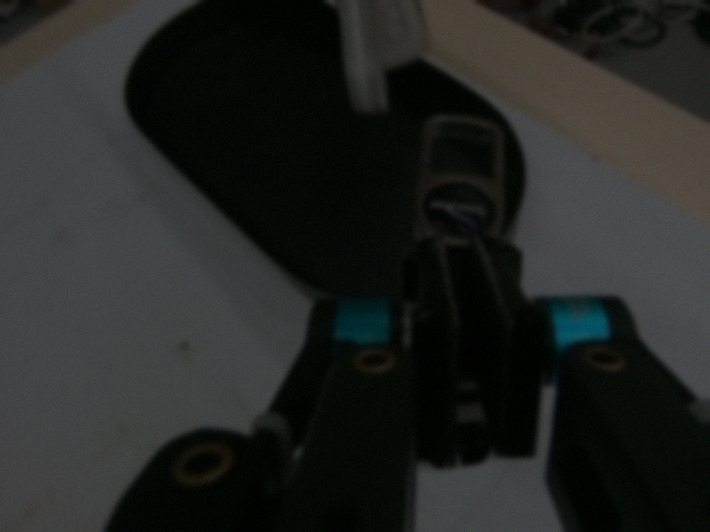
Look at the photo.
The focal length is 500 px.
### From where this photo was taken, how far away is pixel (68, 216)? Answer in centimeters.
approximately 34.9 cm

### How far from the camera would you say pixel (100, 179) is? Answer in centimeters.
approximately 35.9 cm

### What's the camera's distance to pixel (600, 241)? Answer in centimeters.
approximately 26.4 cm

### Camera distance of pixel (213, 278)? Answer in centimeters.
approximately 30.3 cm

